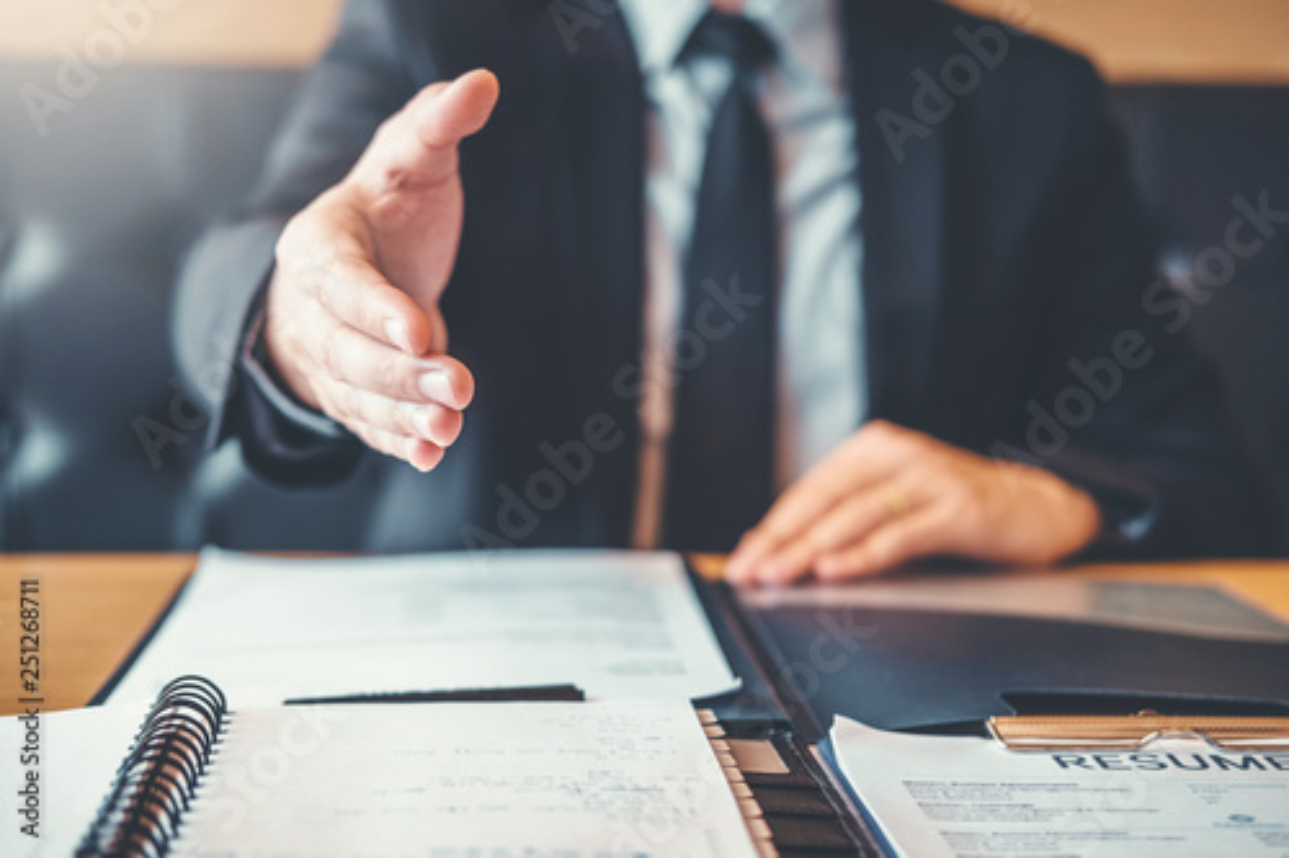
<question>Find which of the spiral wire binding @ (x=158, y=771) and the white document @ (x=436, y=624) lies farther from the camera. Answer in a sentence.</question>
<answer>Ranking the spiral wire binding @ (x=158, y=771) and the white document @ (x=436, y=624) by depth, the farther comes out as the white document.</answer>
<question>The surface at (x=741, y=485): less than 60 inches from camera? Return a boolean.</question>
<answer>True</answer>
<question>If you measured straight from the white document @ (x=436, y=624) to the spiral wire binding @ (x=158, y=771) with a ruler, what would you get, in inches? Answer in a sentence.</question>
<answer>A string stretched from the white document @ (x=436, y=624) to the spiral wire binding @ (x=158, y=771) would measure 6.8 inches.</answer>
<question>how far away is the surface at (x=442, y=400) from the camera in this shot
I need it in inches. Answer in a sentence.</question>
<answer>The camera is separated from the surface at (x=442, y=400) by 18.8 inches.</answer>
